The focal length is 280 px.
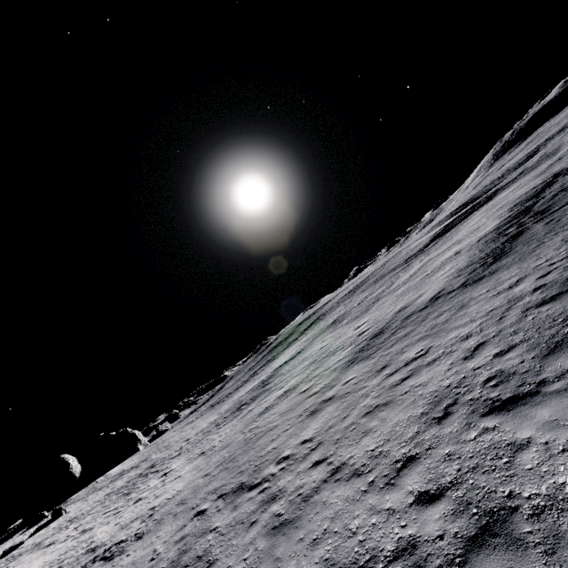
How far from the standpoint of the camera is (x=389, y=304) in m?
22.4

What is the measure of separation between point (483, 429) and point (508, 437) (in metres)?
0.54

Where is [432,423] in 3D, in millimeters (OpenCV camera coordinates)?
(3376, 3174, 6449)

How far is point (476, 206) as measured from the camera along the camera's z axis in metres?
38.3

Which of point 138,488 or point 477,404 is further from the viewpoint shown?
point 138,488

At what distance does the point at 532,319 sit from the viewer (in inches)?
292

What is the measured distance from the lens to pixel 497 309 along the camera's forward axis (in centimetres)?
924

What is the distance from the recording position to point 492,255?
14883 millimetres

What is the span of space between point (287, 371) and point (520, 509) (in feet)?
88.1

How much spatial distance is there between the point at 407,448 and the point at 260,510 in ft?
15.8

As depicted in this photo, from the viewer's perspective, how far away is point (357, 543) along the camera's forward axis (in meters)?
4.97

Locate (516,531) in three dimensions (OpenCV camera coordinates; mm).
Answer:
(2919, 3097, 3559)

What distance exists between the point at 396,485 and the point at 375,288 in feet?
112

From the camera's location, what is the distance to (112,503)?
25.0m

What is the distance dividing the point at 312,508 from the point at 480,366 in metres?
5.31

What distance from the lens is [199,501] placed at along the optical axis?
1194 centimetres

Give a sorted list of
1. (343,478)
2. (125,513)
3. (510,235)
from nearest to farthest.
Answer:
(343,478), (510,235), (125,513)

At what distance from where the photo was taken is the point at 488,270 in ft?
43.6

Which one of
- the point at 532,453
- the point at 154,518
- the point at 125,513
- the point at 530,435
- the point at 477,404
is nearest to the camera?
the point at 532,453

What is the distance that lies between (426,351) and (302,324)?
6101 cm

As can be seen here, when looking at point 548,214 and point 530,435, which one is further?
point 548,214

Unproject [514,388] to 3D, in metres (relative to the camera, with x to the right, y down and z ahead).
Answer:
(4.64, 2.10, 5.72)

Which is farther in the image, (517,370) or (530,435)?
(517,370)
